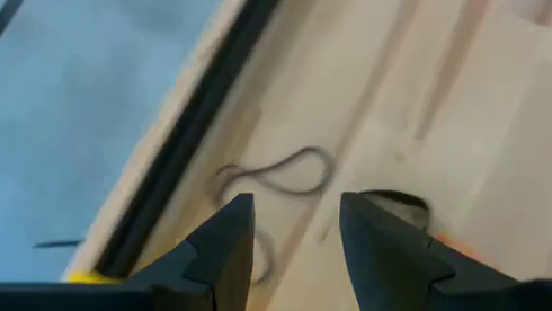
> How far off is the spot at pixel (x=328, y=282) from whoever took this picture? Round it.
Depth: 24 cm.
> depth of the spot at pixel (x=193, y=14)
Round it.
Close to 122 cm.
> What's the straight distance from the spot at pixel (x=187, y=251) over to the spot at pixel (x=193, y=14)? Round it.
It's about 129 cm.
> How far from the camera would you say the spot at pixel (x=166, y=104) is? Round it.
About 27 cm from the camera.
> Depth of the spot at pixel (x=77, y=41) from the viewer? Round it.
The spot at pixel (x=77, y=41) sits about 127 cm away.
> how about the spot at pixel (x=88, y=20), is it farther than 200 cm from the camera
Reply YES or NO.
NO
